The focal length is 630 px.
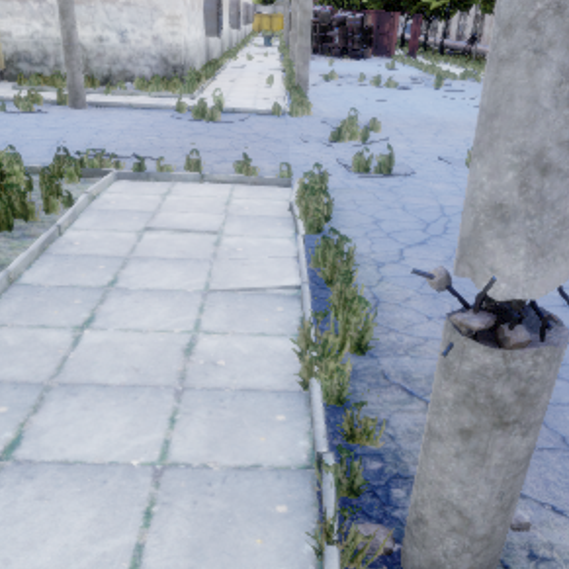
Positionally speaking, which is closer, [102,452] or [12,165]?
[102,452]

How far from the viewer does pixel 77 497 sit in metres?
3.55

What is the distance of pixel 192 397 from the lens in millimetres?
4673

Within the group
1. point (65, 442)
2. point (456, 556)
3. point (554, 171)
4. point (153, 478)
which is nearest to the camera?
point (554, 171)

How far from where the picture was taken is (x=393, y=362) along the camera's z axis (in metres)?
5.36

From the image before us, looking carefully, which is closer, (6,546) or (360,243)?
(6,546)

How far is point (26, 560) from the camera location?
3070 mm

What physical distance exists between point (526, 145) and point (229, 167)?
34.6 ft

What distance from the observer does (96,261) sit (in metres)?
7.41

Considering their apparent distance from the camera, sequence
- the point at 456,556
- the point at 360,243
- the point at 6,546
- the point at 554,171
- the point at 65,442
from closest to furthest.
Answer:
the point at 554,171 → the point at 456,556 → the point at 6,546 → the point at 65,442 → the point at 360,243

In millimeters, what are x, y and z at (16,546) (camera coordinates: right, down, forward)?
(-1445, 1409, 3160)

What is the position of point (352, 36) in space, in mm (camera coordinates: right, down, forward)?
(4965, -17247, 49812)

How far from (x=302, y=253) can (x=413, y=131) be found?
37.7 feet

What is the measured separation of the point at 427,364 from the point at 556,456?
144 cm

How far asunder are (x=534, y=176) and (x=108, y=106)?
18.8 m

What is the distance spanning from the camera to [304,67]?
79.0 feet

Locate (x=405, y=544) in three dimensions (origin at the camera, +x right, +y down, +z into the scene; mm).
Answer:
(638, 1364, 3076)

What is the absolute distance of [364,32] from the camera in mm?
49245

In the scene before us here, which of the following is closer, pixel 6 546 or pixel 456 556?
pixel 456 556

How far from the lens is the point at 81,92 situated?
62.0 feet

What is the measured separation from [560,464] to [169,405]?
110 inches

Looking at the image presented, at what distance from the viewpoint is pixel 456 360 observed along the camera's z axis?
2591 mm

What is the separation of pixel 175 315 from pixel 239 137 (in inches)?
407
